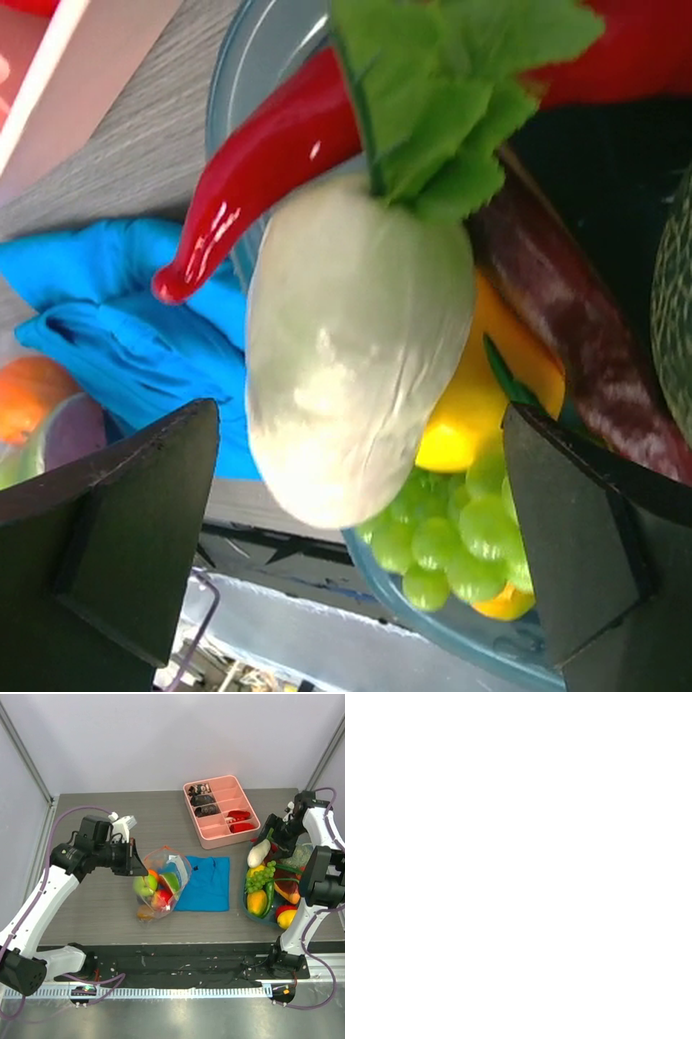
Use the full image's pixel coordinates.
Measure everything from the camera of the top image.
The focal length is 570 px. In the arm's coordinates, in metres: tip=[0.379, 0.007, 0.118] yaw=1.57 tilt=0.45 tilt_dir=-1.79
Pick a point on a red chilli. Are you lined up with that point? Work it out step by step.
Red chilli: pixel (252, 173)
Spot straight below the gripper: (357, 413)
Error right in the image: about -0.025 m
Error up in the image: about 0.061 m
Image right, in the arm's axes = (cos(yaw), sin(yaw)) = (cos(1.57), sin(1.57)) = (0.001, 1.000)
Image up, in the arm's axes = (-sin(yaw), cos(yaw)) = (-1.000, 0.001)
Move = error right * image right + error up * image up = -0.025 * (0.001, 1.000) + 0.061 * (-1.000, 0.001) = (-0.061, -0.025) m
Goal = tip + move = (0.379, 0.007) + (-0.061, -0.025) = (0.318, -0.018) m
Length of the move = sqrt((-0.061)^2 + (-0.025)^2) = 0.066 m
Lined up (within 0.02 m)? 0.066 >= 0.02, so no
